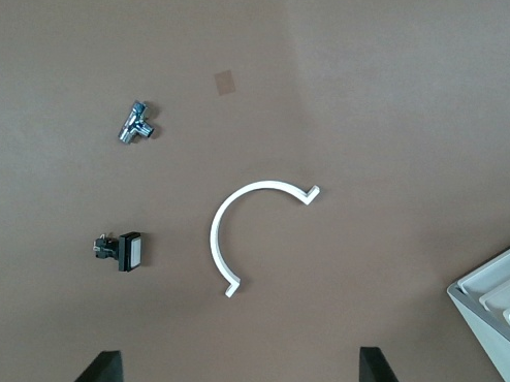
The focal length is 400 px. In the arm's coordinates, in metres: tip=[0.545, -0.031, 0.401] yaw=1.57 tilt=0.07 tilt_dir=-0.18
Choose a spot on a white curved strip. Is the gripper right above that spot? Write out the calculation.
White curved strip: pixel (263, 185)
Going straight down, the gripper lands at: (265, 204)
Offset right in the picture ≈ -0.001 m
Offset up in the picture ≈ 0.028 m
Picture right, in the arm's axes = (cos(yaw), sin(yaw)) = (cos(1.57), sin(1.57)) = (0.001, 1.000)
Picture up, in the arm's axes = (-sin(yaw), cos(yaw)) = (-1.000, 0.001)
Move = offset right × picture right + offset up × picture up = -0.001 × (0.001, 1.000) + 0.028 × (-1.000, 0.001) = (-0.028, -0.001) m
Goal = tip + move = (0.545, -0.031) + (-0.028, -0.001) = (0.517, -0.032) m
Distance to move = √((-0.028)² + (-0.001)²) = 0.028 m
Lined up (within 0.02 m)? 0.028 ≥ 0.02, so no
